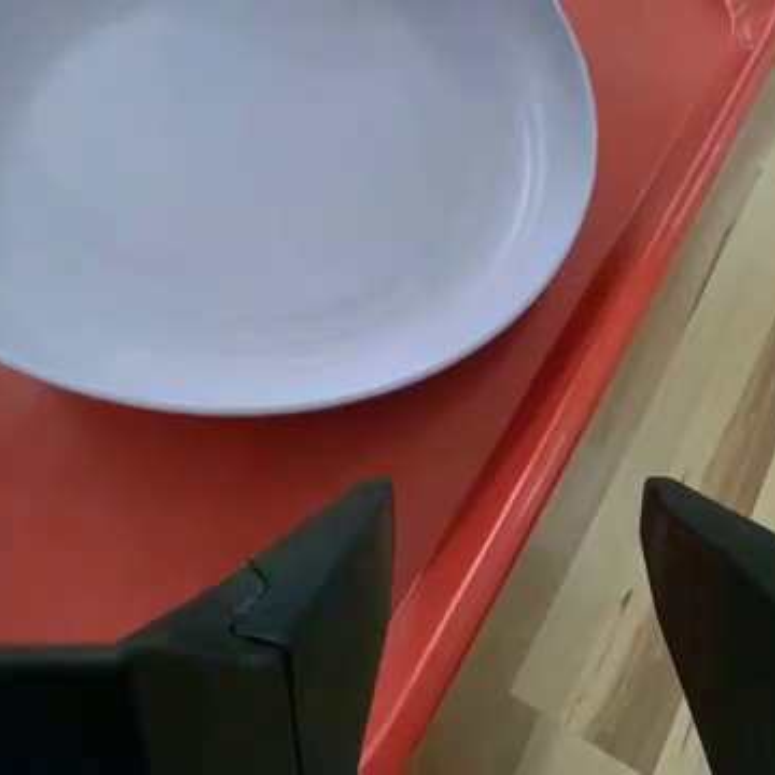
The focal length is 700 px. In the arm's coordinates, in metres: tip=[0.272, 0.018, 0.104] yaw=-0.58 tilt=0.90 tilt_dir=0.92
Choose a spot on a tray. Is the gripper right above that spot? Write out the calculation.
Tray: at (18, 513)
Spot straight below the gripper: (474, 634)
Error right in the image ≈ -0.134 m
Error up in the image ≈ 0.034 m
Image right, in the arm's axes = (cos(yaw), sin(yaw)) = (cos(-0.58), sin(-0.58)) = (0.836, -0.548)
Image up, in the arm's axes = (-sin(yaw), cos(yaw)) = (0.548, 0.836)
Move = error right × image right + error up × image up = -0.134 × (0.836, -0.548) + 0.034 × (0.548, 0.836) = (-0.093, 0.102) m
New position = tip + move = (0.272, 0.018) + (-0.093, 0.102) = (0.179, 0.120) m
Distance to move = √((-0.093)² + 0.102²) = 0.138 m
Lined up (within 0.02 m)? 0.138 ≥ 0.02, so no
